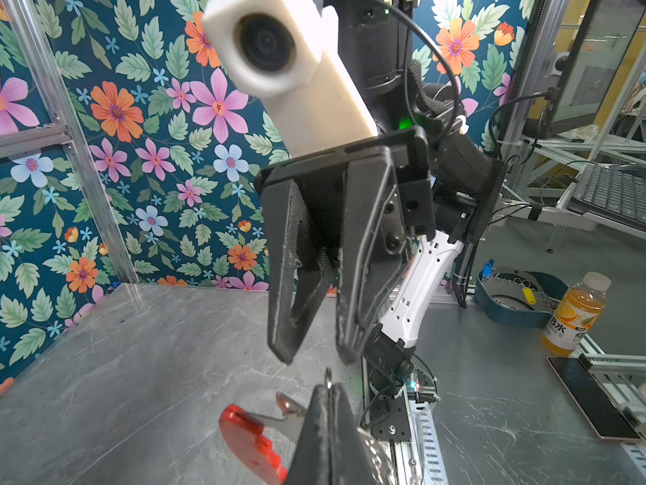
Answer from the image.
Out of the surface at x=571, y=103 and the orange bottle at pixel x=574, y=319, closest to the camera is the surface at x=571, y=103.
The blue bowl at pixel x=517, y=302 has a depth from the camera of 74 cm.
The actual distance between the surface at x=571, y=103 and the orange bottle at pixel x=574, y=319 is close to 42 cm.
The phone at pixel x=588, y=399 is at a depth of 53 cm.
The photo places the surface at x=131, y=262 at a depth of 86 cm.
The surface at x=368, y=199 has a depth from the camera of 12 cm.
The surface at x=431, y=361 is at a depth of 61 cm.
